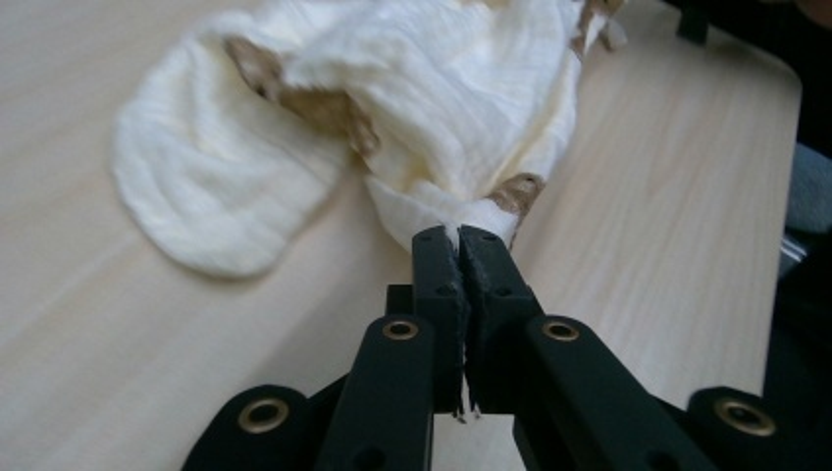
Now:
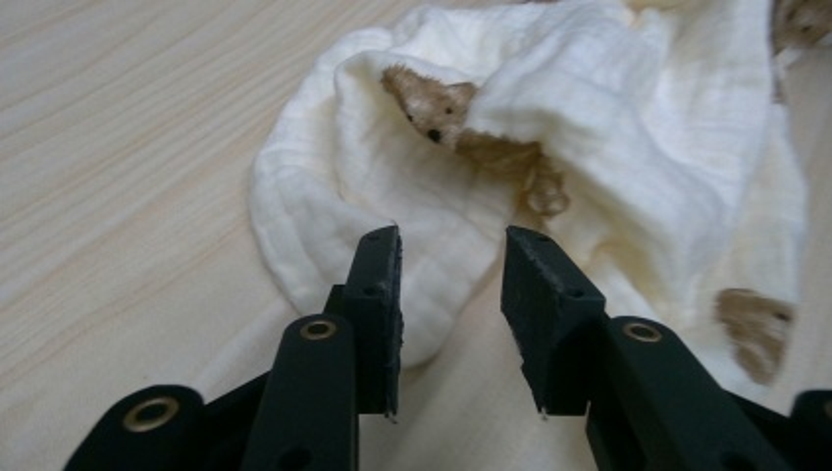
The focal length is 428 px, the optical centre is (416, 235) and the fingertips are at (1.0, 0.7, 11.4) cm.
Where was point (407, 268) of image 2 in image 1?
[249, 203]
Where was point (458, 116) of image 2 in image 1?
[278, 75]
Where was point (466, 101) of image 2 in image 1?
[286, 60]
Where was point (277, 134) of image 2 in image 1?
[138, 95]
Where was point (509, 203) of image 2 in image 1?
[342, 154]
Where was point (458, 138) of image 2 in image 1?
[278, 92]
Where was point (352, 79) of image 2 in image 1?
[203, 48]
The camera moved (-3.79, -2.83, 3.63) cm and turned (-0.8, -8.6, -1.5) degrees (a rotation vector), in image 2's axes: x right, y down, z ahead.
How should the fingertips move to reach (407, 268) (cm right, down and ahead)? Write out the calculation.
Match in image 1: (249, 203)
Lens distortion: small
Without the rotation = (249, 203) rotated by (0.8, 8.6, 1.5) degrees = (320, 195)
Disparity in x = 320 - 407 = -87 px
Pixels from centre = 320 - 416 = -96 px
Depth = (focal length × move right - pixels from centre × move ahead) / disparity = (428 × (-3.79) - (-96) × 3.63) / (-87) = (-1622.12 - (-348.48)) / (-87) = -1273.64 / (-87) = 14.6 cm
Right of the camera = (x - centre x) × depth / focal length = (407 - 416) × 14.6 / 428 = -0.3 cm
Down from the camera = (y - centre y) × depth / focal length = (268 - 235) × 14.6 / 428 = 1.1 cm
Offset = (right, down, depth) - fingertips = (-0.3, 1.1, 14.6) - (1.0, 0.7, 11.4) = (-1.3, 0.4, 3.2) cm
Between the fingers? no
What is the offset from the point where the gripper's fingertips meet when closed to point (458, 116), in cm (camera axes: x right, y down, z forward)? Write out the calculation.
Match in image 1: (278, 75)
Lens distortion: small
Without the rotation = (278, 75) rotated by (0.8, 8.6, 1.5) degrees = (350, 71)
Disparity in x = 350 - 458 = -108 px
Pixels from centre = 350 - 416 = -66 px
Depth = (focal length × move right - pixels from centre × move ahead) / disparity = (428 × (-3.79) - (-66) × 3.63) / (-108) = (-1622.12 - (-239.58)) / (-108) = -1382.54 / (-108) = 12.8 cm
Right of the camera = (x - centre x) × depth / focal length = (458 - 416) × 12.8 / 428 = 1.3 cm
Down from the camera = (y - centre y) × depth / focal length = (116 - 235) × 12.8 / 428 = -3.6 cm
Offset = (right, down, depth) - fingertips = (1.3, -3.6, 12.8) - (1.0, 0.7, 11.4) = (0.3, -4.3, 1.4) cm
Between the fingers? no
